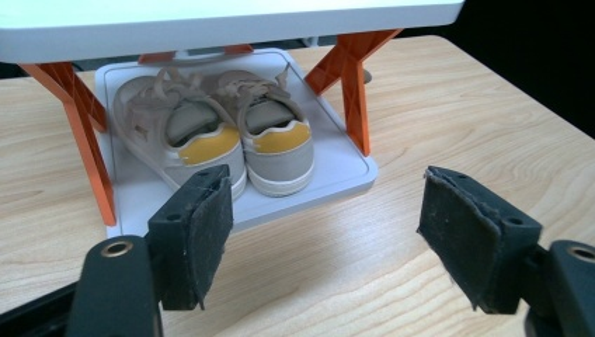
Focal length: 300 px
Q1. How far is the surface at <195, 194> from me, looking through this camera?
A1. Roughly 0.081 meters.

Q2. How far is the surface at <460, 80> from me, looking through this camera?
A2. Roughly 0.466 meters.

Q3. How far is the surface at <65, 167> from me, looking through this camera?
A3. Roughly 0.268 meters.

